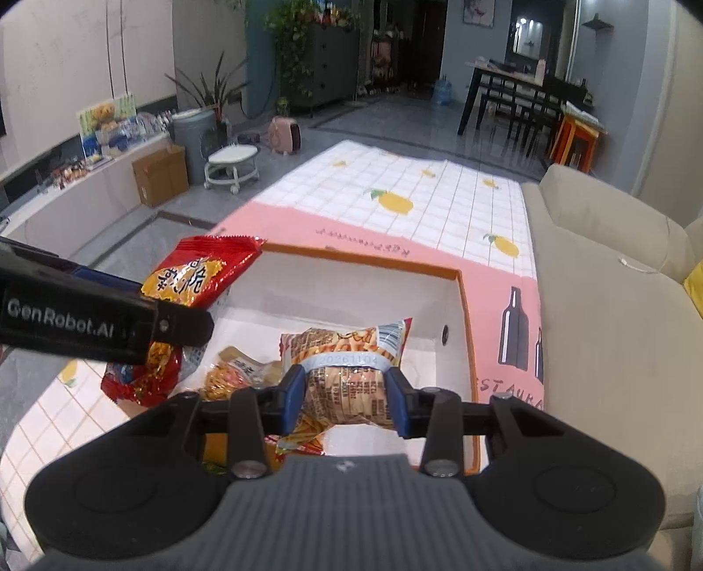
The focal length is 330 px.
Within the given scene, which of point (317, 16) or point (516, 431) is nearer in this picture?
point (516, 431)

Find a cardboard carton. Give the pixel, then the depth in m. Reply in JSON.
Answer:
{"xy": [161, 176], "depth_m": 1.387}

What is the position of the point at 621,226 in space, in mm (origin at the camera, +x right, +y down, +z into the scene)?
(764, -195, 662)

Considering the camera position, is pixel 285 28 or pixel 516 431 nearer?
pixel 516 431

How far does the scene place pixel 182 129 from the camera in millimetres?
1401

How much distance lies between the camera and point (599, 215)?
0.684m

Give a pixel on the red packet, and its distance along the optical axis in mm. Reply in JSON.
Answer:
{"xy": [193, 281], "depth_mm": 164}

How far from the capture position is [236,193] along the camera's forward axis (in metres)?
1.522

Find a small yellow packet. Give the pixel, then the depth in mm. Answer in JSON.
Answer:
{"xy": [235, 374], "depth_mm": 330}

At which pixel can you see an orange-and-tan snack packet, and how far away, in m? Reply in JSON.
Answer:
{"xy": [347, 374], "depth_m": 0.136}

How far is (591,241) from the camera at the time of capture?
25.53 inches

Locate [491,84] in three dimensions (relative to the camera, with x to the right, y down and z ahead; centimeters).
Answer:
(151.5, -221.6, 267.0)

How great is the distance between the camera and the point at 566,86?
6.238ft

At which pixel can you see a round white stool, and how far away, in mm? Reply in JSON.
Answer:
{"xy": [231, 165], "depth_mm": 1444}

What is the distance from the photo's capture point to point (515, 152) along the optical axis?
261.4 centimetres

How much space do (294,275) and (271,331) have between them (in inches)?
3.29

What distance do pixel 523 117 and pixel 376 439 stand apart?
382.4 cm

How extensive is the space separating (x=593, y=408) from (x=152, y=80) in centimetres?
232.7

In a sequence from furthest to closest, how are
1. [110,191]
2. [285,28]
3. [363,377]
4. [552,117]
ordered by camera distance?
[552,117] > [285,28] > [110,191] > [363,377]

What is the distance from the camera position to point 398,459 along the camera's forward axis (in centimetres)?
5.7

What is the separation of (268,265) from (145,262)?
1031 mm

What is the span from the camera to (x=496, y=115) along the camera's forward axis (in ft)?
12.211
